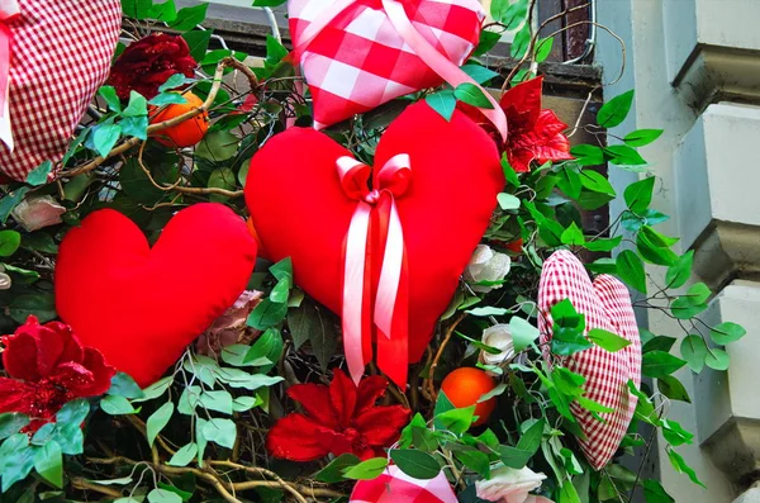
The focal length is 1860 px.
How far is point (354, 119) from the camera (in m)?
2.844
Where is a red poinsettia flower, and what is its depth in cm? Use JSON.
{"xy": [337, 421], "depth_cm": 267.1}
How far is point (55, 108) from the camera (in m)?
2.591
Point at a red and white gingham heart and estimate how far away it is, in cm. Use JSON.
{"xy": [597, 359], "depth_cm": 263.5}
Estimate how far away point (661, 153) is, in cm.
331.2
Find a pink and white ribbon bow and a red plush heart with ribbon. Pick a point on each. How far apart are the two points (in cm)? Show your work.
Pink and white ribbon bow: at (390, 267), depth ≈ 262.3 cm
Red plush heart with ribbon: at (370, 228), depth ≈ 266.1 cm
Difference in the image plane ≈ 6.3 cm
Depth difference = 266.1 − 262.3 = 3.8 cm
Total distance = √(difference in the image plane² + depth difference²) = √(6.3² + 3.8²) = 7.4 cm
